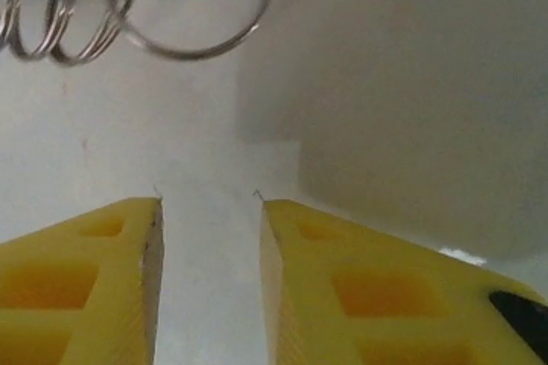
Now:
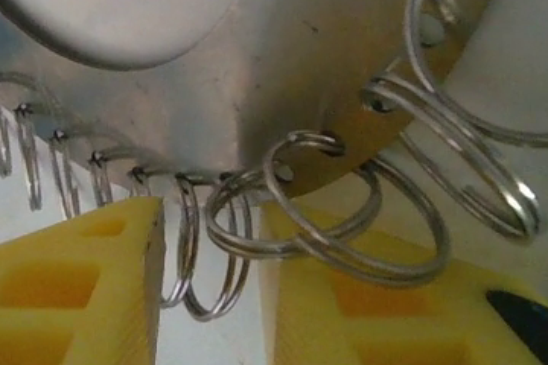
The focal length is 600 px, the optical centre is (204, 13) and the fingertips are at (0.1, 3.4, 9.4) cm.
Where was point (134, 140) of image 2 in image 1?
out of view
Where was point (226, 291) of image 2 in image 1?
[93, 45]
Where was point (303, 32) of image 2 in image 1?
out of view
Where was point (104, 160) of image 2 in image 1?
out of view
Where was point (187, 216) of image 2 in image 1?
out of view
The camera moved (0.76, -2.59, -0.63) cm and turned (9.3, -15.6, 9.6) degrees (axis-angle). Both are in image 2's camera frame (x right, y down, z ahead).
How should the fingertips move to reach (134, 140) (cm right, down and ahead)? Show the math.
Match in image 1: out of view, so can't triangulate
Depth by eye ~ 11.1 cm
Right of the camera = (x - centre x) * depth / focal length = (134 - 204) * 11.1 / 600 = -1.3 cm
Down from the camera = (y - centre y) * depth / focal length = (140 - 13) * 11.1 / 600 = 2.3 cm
From the fingertips = (right, down, depth) - fingertips = (-1.3, 2.3, 11.1) - (0.1, 3.4, 9.4) = (-1.4, -1.1, 1.7) cm
Between the fingers? no
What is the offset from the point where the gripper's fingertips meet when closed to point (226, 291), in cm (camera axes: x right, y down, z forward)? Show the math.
Match in image 1: (93, 45)
Lens distortion: small
With the camera's turn undone = (93, 45) rotated by (-9.3, 15.6, -9.6) degrees = (272, 148)
Parallax in y = 148 - 291 = -143 px
Pixels from centre = 148 - 13 = 135 px
Depth = (focal length * move down - pixels from centre * move ahead) / parallax = (600 * (-2.59) - 135 * (-0.63)) / (-143) = (-1554 - (-85.05)) / (-143) = -1468.95 / (-143) = 10.3 cm
Right of the camera = (x - centre x) * depth / focal length = (226 - 204) * 10.3 / 600 = 0.4 cm
Down from the camera = (y - centre y) * depth / focal length = (291 - 13) * 10.3 / 600 = 4.8 cm
From the fingertips = (right, down, depth) - fingertips = (0.4, 4.8, 10.3) - (0.1, 3.4, 9.4) = (0.3, 1.4, 0.9) cm
Between the fingers? maybe
